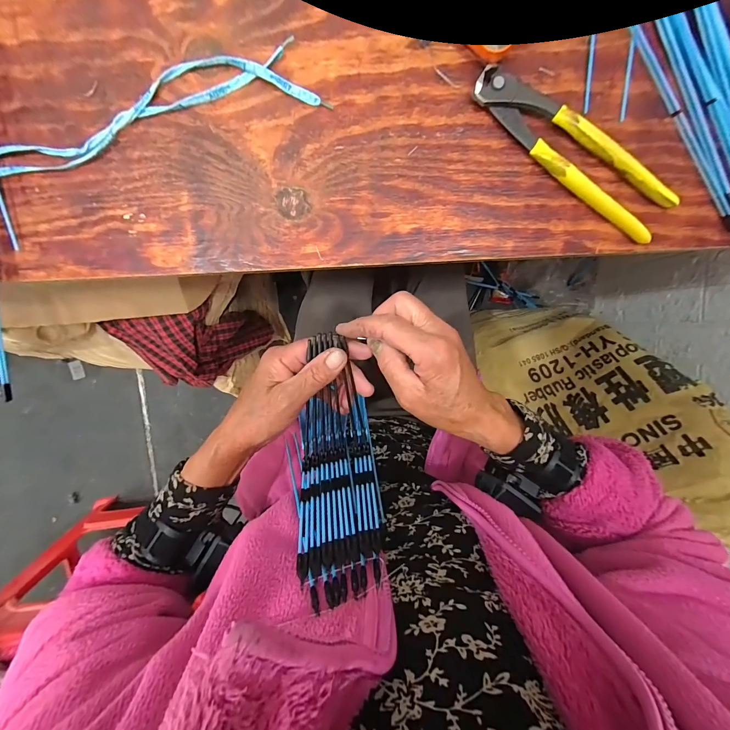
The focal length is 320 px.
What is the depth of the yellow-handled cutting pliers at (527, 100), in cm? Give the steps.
Edges: (473, 89), (652, 235)
Real span parallel to the image plane: about 20.3 cm
Span in pixels = sqrt((652 - 473)^2 + (235 - 89)^2) = 231 px
Distance from the camera = focal length * real span / span in pixels = 320 * 20.3 / 231 = 28.1 cm
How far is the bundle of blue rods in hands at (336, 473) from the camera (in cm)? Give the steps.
Edges: (324, 333), (345, 602)
Real span parallel to the image plane: about 21.8 cm
Span in pixels = sqrt((345 - 324)^2 + (602 - 333)^2) = 270 px
Distance from the camera = focal length * real span / span in pixels = 320 * 21.8 / 270 = 25.8 cm
